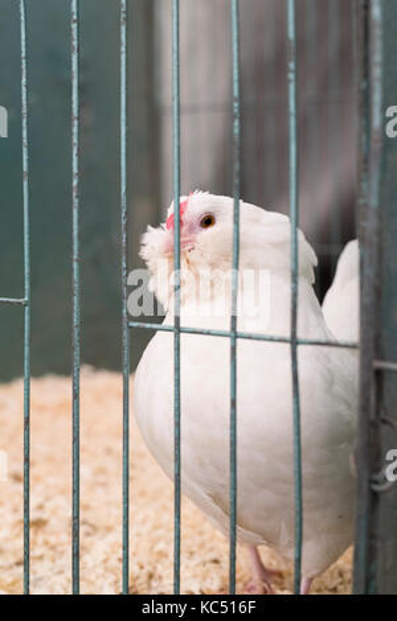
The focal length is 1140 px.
In the depth comparison of point <373, 407> and point <322, 364>, the closer one is point <373, 407>.
By my estimate, the white bantam hen at pixel <253, 386> is 65.9 cm from the camera.
The camera is separated from point <392, 33> by 59.4 cm.
A straight line from the white bantam hen at pixel <253, 386> to point <324, 419> would be 4.5 cm long.
The distance from point <322, 364> to point <392, 33> is 19.2 cm.
